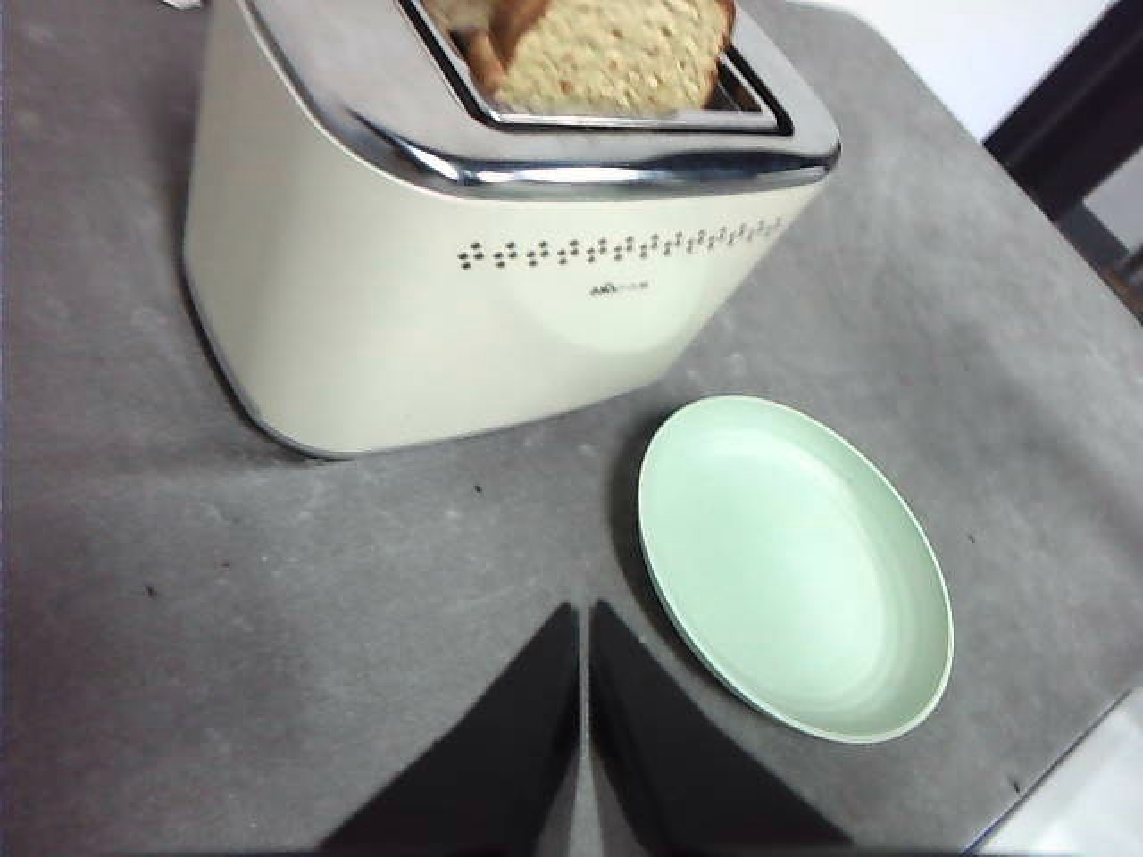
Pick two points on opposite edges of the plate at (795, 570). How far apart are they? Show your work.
True size ≈ 20.0 cm
Edge pixels: (658, 433), (933, 709)
Size in pixels = sqrt((933 - 658)^2 + (709 - 433)^2) = 390 px
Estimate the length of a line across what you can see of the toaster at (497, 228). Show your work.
True size ≈ 26.6 cm
Edge pixels: (186, 228), (783, 228)
Size in pixels = 783 - 186 = 597 px
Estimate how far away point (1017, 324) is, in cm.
77.6
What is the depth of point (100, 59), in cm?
45.8
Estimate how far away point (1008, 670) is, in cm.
49.8
